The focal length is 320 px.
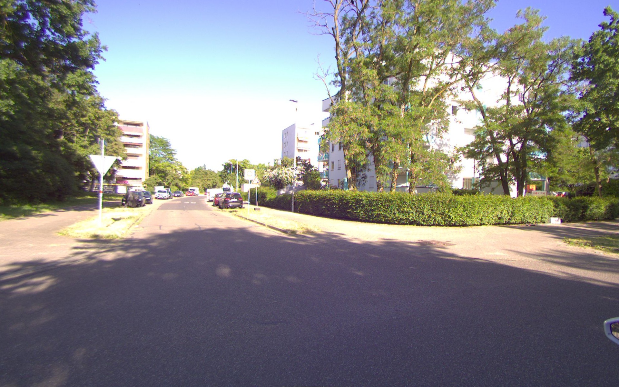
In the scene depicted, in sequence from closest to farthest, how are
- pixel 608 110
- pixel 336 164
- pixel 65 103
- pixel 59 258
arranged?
pixel 59 258 → pixel 65 103 → pixel 608 110 → pixel 336 164

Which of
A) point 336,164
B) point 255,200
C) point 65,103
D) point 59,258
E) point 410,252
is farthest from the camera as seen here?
point 336,164

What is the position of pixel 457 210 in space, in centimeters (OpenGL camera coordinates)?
(703, -66, -1536)

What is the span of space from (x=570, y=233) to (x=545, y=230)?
4.47 ft

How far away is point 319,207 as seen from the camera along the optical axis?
21472 mm

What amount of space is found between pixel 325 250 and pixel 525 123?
2253 centimetres

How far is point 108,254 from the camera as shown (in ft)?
25.0

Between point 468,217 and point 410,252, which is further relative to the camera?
point 468,217

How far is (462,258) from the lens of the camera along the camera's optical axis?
326 inches

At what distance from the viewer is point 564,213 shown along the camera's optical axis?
2041 centimetres

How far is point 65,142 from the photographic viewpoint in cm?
3472

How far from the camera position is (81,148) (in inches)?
1380

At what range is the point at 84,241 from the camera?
9415 millimetres

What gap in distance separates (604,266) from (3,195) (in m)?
30.6

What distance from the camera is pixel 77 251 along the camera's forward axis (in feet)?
26.4

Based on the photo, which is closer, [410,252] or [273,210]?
[410,252]

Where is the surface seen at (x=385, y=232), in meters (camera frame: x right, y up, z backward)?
(2.98, -1.43, -12.94)

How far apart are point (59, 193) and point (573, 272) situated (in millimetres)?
32352

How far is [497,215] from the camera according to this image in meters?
16.8

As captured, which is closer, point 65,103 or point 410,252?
point 410,252

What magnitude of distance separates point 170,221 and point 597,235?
729 inches

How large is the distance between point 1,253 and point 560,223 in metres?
23.0

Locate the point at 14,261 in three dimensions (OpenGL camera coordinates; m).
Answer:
(-6.37, -1.34, -6.80)
